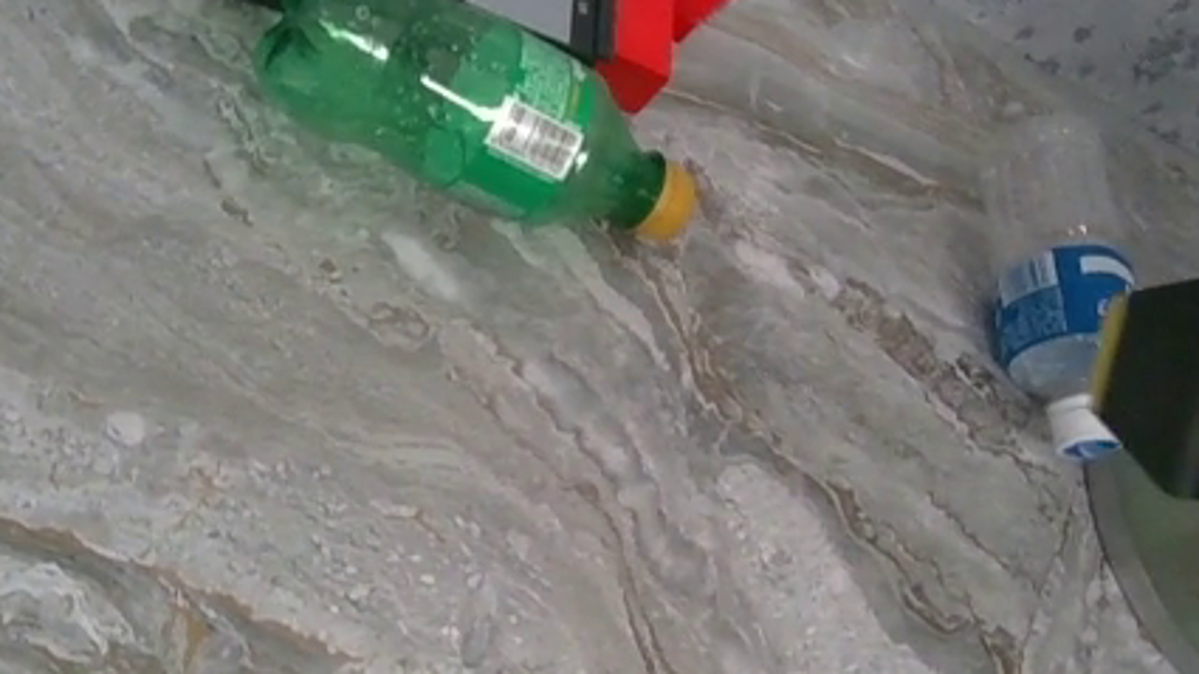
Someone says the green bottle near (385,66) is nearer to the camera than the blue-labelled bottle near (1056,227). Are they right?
Yes
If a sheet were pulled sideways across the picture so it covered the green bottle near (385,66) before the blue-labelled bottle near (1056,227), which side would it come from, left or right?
Left
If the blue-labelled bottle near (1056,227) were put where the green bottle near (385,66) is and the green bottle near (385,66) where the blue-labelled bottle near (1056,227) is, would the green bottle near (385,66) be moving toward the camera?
No
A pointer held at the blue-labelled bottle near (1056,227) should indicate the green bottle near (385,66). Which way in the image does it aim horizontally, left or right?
Left
